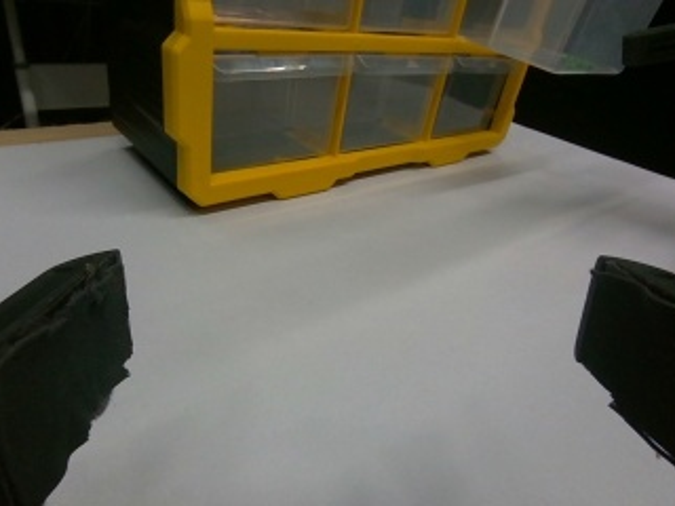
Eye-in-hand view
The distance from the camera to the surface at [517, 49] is 0.375 m.
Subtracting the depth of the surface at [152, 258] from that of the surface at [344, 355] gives -0.039 m.
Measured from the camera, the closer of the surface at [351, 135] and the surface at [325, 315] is the surface at [325, 315].
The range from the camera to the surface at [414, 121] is 0.438 m.
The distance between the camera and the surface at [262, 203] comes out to 0.346 m.
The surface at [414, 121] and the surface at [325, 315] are 0.260 m apart.
